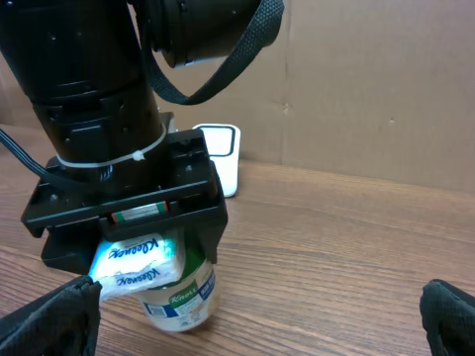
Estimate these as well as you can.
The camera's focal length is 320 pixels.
If the gripper must move away from the green-lidded Knorr jar, should it shift right or left in this view? Answer: right
Cutting the print down the middle and keeping only the right piece, would you still have most of the Kleenex pack? Answer: no
